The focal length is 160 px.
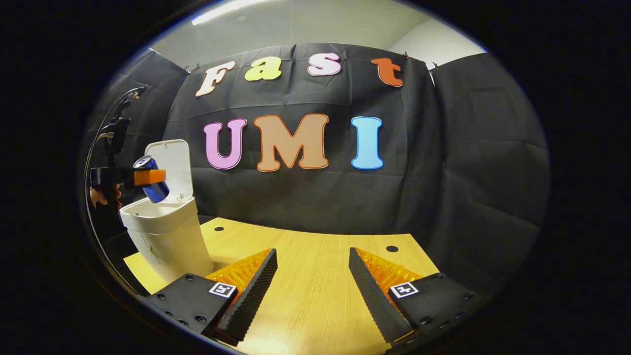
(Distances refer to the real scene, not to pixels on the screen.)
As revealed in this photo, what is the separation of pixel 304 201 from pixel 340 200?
170 mm

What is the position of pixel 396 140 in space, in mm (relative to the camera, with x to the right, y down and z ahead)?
(409, -288, 671)

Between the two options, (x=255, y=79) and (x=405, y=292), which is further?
(x=255, y=79)

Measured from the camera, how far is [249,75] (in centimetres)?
67.9

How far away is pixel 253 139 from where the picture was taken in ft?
2.45

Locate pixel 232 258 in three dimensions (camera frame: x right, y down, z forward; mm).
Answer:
(-277, 260, 481)

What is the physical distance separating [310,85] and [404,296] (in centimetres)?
92.0

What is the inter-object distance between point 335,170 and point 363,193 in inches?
7.08

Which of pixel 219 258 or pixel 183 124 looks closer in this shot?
pixel 219 258

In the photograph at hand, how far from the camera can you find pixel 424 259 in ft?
1.45

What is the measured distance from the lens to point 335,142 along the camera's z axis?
70.6 centimetres

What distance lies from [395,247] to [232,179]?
0.86 m

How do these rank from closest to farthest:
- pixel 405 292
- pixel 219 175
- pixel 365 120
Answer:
pixel 405 292, pixel 365 120, pixel 219 175

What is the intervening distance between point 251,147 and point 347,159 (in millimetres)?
477

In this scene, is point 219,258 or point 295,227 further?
point 295,227

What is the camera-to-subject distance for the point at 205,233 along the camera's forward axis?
0.63m

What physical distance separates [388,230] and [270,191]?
636 mm

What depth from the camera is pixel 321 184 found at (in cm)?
74.9

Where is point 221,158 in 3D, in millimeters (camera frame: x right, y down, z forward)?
(-485, -213, 770)

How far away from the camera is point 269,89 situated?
0.69m

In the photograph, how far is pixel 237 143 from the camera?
75.0 cm

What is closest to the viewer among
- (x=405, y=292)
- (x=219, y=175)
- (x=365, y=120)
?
(x=405, y=292)

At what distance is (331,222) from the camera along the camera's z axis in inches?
30.60
